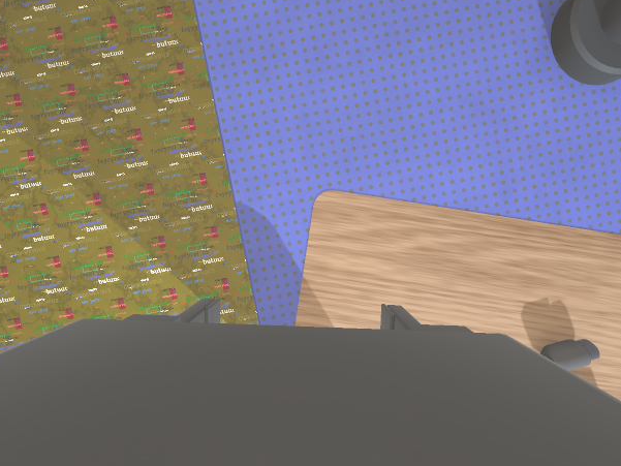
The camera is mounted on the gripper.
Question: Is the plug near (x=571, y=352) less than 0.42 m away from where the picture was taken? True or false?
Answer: True

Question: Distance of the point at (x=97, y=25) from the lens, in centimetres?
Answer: Around 96.5 cm

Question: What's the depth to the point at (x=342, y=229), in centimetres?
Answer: Around 25.1 cm

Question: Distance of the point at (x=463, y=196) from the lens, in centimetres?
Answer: Around 25.4 cm

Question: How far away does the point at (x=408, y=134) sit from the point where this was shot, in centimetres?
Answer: Around 25.1 cm

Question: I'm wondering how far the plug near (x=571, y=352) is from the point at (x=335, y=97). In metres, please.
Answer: Around 0.316 m

